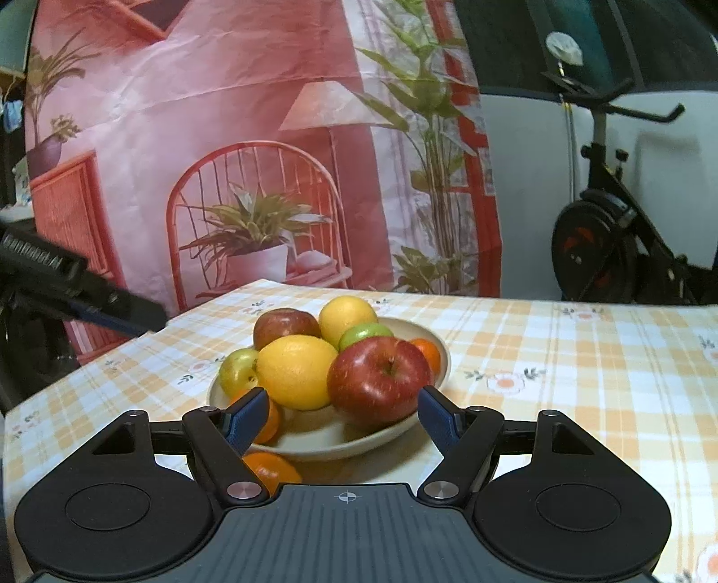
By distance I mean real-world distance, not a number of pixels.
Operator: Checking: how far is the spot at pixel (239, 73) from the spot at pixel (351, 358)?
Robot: The distance is about 73.4 centimetres.
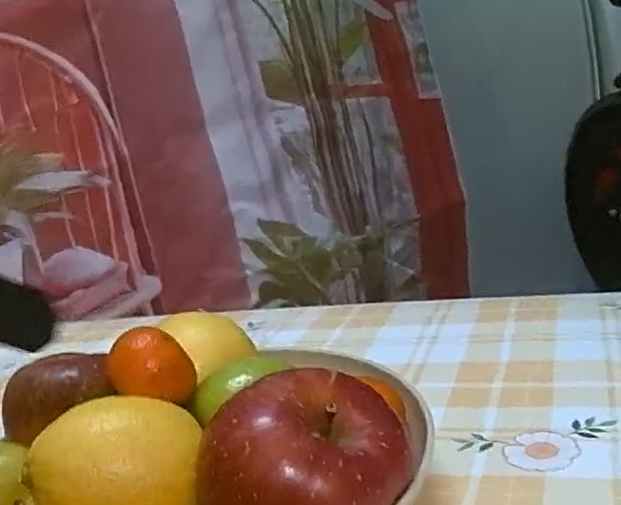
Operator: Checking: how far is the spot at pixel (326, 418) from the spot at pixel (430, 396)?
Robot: The distance is about 13.7 centimetres.
